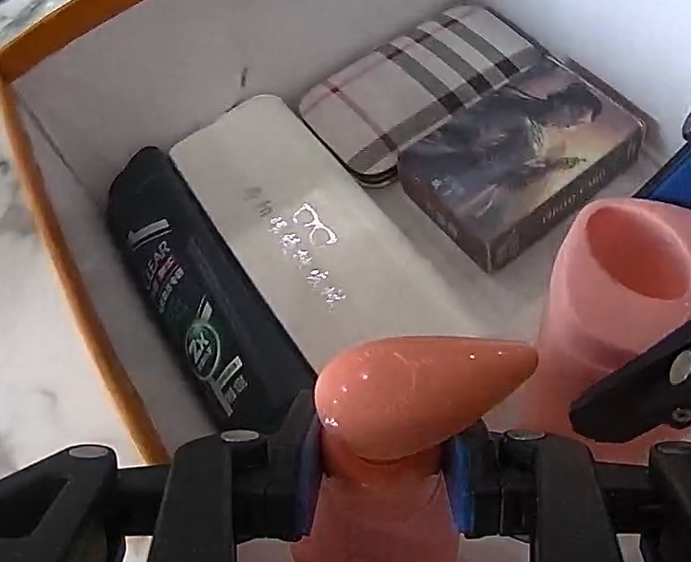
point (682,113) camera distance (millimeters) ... 230
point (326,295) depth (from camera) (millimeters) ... 229
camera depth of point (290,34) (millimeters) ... 268
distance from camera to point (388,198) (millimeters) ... 272
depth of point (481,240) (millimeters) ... 234
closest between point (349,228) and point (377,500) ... point (377,500)
